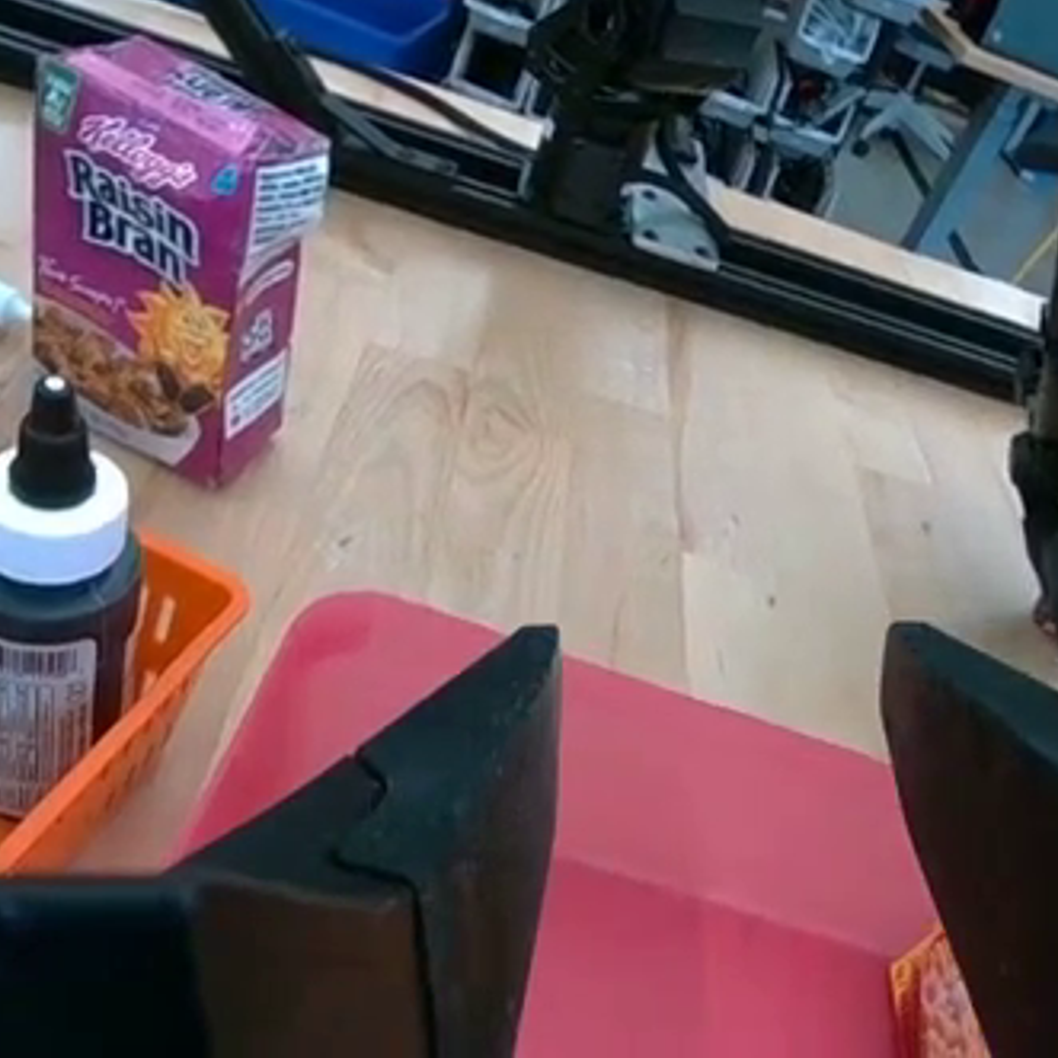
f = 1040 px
In order to be centred horizontally, the dark bottle at x=43, y=628 would have to be shifted to the right.
Along the image's vertical axis, the pink-purple Raisin Bran carton at x=171, y=241 is displaced from the dark bottle at x=43, y=628 in this direction: up.
For the pink-purple Raisin Bran carton at x=171, y=241 to be centred across the width of the image, it must move to the right.
